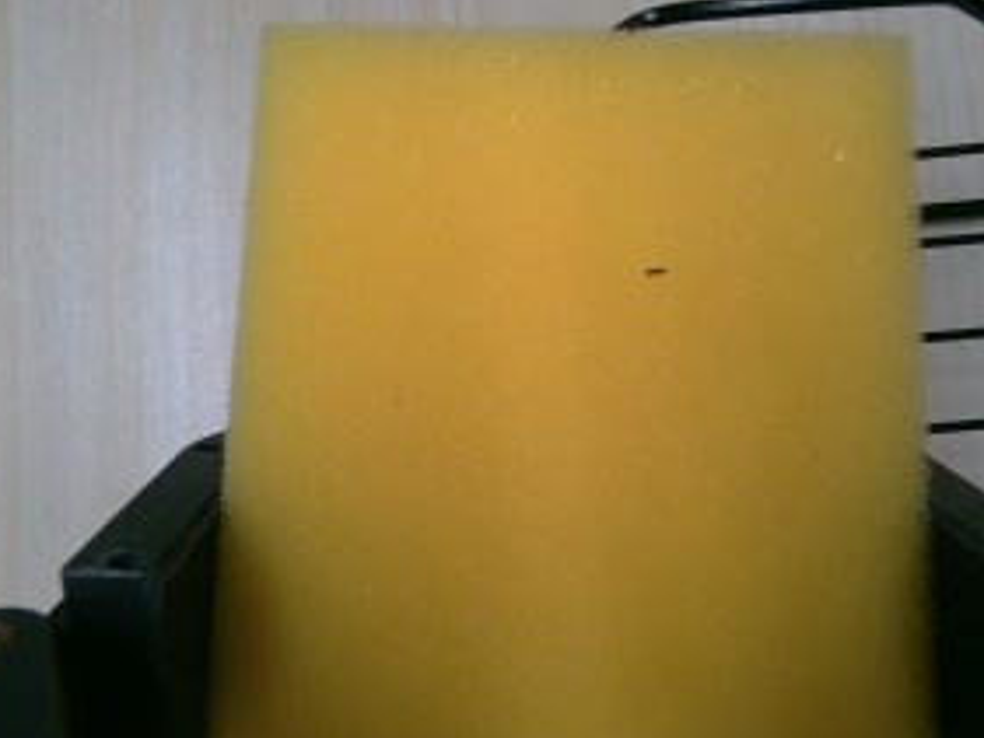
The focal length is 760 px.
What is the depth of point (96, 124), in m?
0.190
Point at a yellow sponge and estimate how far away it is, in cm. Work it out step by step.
Location: (576, 529)
Endpoints: (232, 430), (919, 430)
Span in pixels = 919 − 232 = 687 px
Actual span ≈ 6.3 cm
Distance = focal length × actual span / span in pixels = 760 × 6.3 / 687 = 7.0 cm
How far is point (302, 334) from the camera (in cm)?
6.9
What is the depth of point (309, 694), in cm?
6.8
